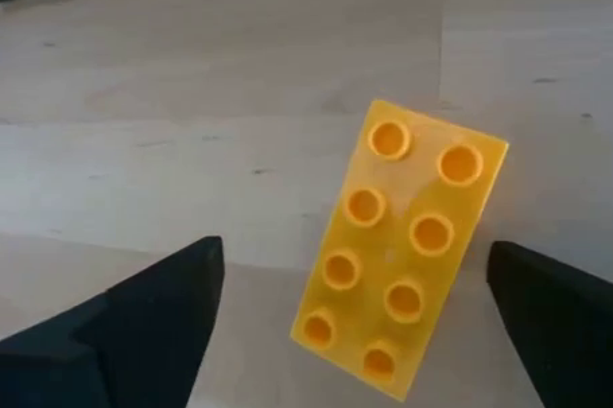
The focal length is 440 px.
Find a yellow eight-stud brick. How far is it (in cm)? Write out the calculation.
Location: (408, 263)
Opposite edges: (341, 366), (442, 119)
Span in the image = sqrt((442 - 341)**2 + (366 - 119)**2) = 267 px
True span ~ 6.2 cm
Depth = focal length * true span / span in the image = 440 * 6.2 / 267 = 10.2 cm
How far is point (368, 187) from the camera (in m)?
0.100
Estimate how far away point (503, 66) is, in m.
0.107
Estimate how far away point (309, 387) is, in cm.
13.1
